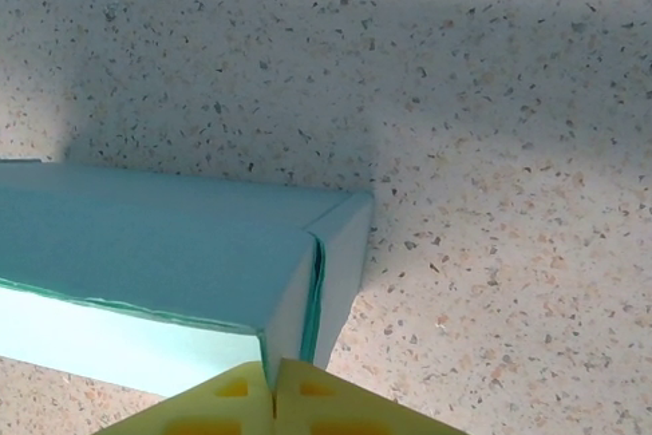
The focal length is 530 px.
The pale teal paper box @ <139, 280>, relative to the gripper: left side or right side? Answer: Looks like left.
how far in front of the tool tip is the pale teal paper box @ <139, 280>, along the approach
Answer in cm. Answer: 1.2 centimetres ahead.
